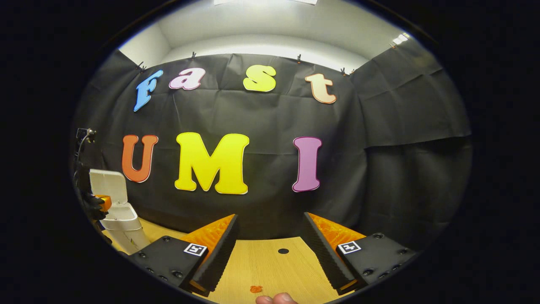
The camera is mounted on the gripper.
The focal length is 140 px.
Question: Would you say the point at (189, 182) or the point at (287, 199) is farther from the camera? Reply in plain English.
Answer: It would be the point at (287, 199).

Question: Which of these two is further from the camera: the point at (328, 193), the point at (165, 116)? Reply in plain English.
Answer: The farther one is the point at (328, 193).

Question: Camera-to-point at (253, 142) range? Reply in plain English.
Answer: The point at (253, 142) sits about 24.0 in away.

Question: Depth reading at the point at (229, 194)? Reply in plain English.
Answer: Maybe 22.5 in.

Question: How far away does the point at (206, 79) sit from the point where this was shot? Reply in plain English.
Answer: Around 23.3 in.

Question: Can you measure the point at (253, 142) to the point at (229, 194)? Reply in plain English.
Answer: ~11.2 in

